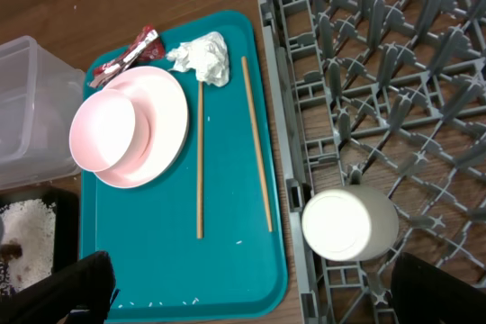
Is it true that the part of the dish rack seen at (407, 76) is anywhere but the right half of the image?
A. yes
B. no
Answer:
B
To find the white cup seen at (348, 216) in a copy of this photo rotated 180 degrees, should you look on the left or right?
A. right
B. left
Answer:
B
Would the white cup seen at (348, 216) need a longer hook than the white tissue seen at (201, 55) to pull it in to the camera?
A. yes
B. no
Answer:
B
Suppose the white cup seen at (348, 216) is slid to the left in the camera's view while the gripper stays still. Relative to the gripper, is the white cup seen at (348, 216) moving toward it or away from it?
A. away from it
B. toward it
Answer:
B
